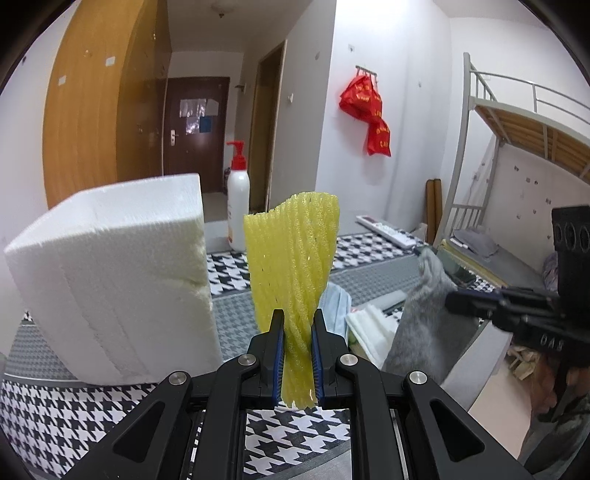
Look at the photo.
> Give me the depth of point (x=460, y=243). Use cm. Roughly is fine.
131 cm
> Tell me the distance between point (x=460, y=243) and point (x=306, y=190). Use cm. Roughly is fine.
119 cm
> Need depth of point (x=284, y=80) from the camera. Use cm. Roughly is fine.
160 cm
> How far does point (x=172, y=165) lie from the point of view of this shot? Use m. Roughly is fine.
3.08 m
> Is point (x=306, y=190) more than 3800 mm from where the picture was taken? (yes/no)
no
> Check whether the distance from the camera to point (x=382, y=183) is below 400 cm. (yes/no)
yes
